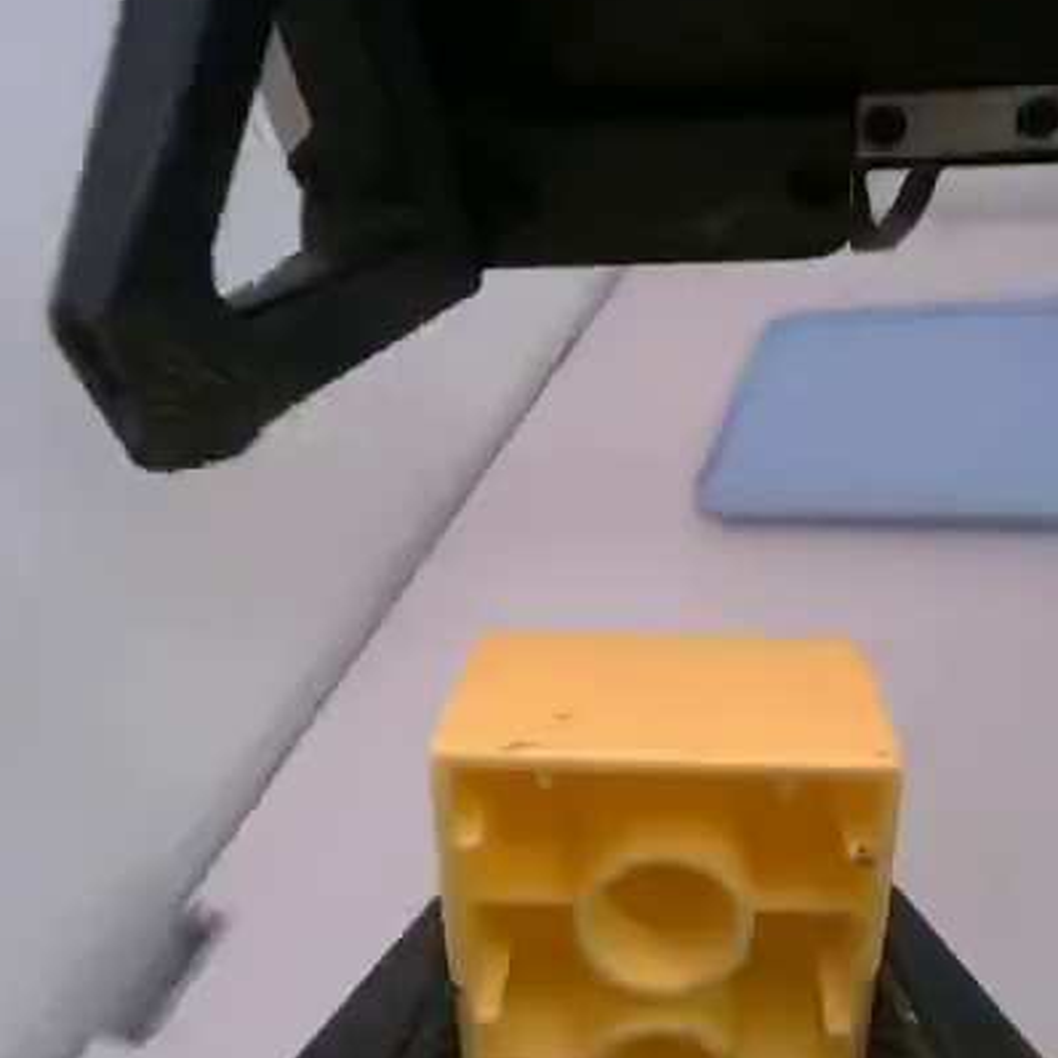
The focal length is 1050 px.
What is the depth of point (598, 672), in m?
0.083
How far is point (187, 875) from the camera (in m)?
0.538
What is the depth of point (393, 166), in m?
0.120
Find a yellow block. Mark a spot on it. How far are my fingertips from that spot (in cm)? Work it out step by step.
Where the fingertips would meet: pixel (665, 942), depth ≈ 9.5 cm
Yellow block: pixel (670, 808), depth ≈ 7.4 cm
Ahead = object depth - fingertip depth = 7.4 - 9.5 = -2.1 cm
Right of the fingertips ≈ 0.0 cm
Down from the fingertips ≈ -1.7 cm
Straight-line distance = sqrt(ahead^2 + right^2 + down^2) = sqrt((-2.1)^2 + 0.0^2 + (-1.7)^2) = 2.7 cm
